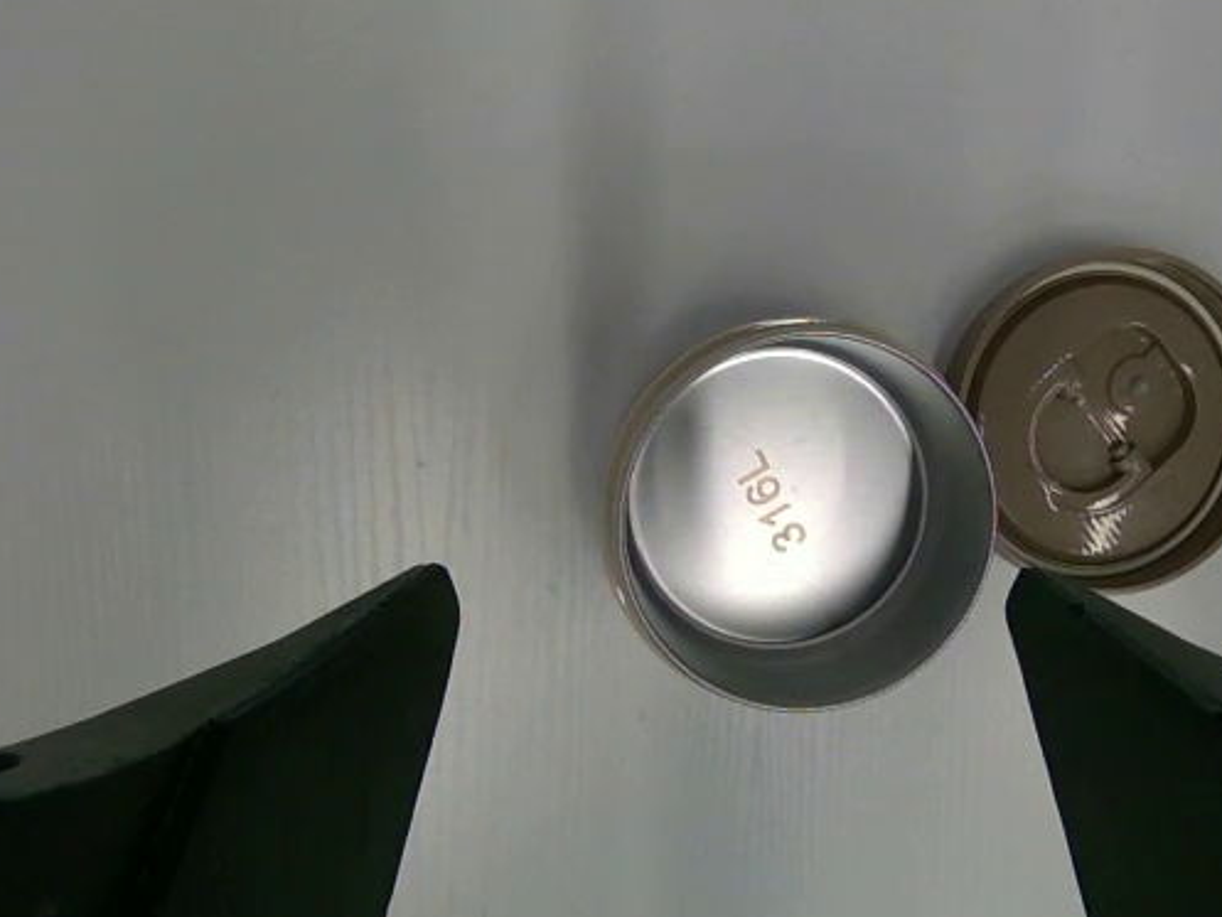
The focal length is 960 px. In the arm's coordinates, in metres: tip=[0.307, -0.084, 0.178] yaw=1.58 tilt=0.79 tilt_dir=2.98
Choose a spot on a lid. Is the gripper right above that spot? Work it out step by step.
Lid: pixel (1110, 377)
Going straight down, the gripper lands at: (659, 483)
Error right in the picture: about 0.153 m
Error up in the picture: about 0.037 m
Picture right, in the arm's axes = (cos(yaw), sin(yaw)) = (cos(1.58), sin(1.58)) = (-0.009, 1.000)
Picture up, in the arm's axes = (-sin(yaw), cos(yaw)) = (-1.000, -0.009)
Move = error right * picture right + error up * picture up = 0.153 * (-0.009, 1.000) + 0.037 * (-1.000, -0.009) = (-0.038, 0.153) m
Target = tip + move = (0.307, -0.084) + (-0.038, 0.153) = (0.269, 0.069) m
Distance to move = sqrt((-0.038)^2 + 0.153^2) = 0.158 m
Lined up (within 0.02 m)? 0.158 >= 0.02, so no
